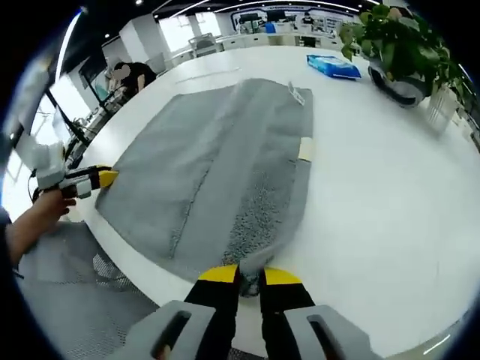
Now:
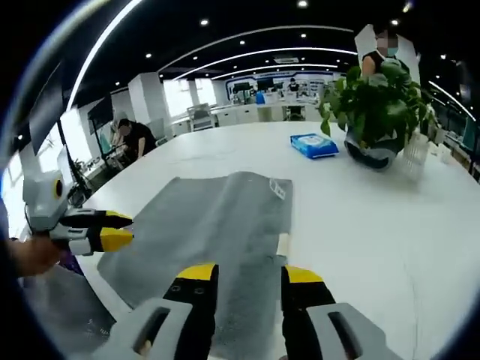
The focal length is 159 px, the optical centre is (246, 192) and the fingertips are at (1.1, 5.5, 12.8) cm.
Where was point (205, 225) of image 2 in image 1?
[210, 129]
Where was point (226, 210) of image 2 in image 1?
[235, 113]
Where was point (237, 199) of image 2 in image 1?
[249, 102]
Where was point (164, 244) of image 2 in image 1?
[164, 156]
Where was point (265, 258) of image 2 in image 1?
[286, 161]
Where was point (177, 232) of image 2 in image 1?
[179, 141]
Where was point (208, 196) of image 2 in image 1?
[214, 104]
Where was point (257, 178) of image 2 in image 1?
[272, 83]
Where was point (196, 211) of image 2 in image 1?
[200, 119]
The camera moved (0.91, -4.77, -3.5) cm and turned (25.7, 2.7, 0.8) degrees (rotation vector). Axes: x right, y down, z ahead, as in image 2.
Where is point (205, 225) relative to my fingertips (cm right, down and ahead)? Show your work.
Match in image 1: (210, 129)
Lens distortion: too large to triangulate
Depth ≈ 26.4 cm
Right of the camera ≈ -7.2 cm
Down from the camera ≈ 5.7 cm
From the fingertips = (right, down, depth) - fingertips = (-7.2, 5.7, 26.4) - (1.1, 5.5, 12.8) = (-8.3, 0.2, 13.6) cm
Between the fingers? no
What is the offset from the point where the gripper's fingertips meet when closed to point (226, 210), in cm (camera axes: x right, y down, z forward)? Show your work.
Match in image 1: (235, 113)
Lens distortion: too large to triangulate
Depth ≈ 28.6 cm
Right of the camera = (x - centre x) × depth / focal length = (226 - 246) × 28.6 / 159 = -3.6 cm
Down from the camera = (y - centre y) × depth / focal length = (210 - 192) × 28.6 / 159 = 3.2 cm
From the fingertips = (right, down, depth) - fingertips = (-3.6, 3.2, 28.6) - (1.1, 5.5, 12.8) = (-4.7, -2.3, 15.8) cm
Between the fingers? no
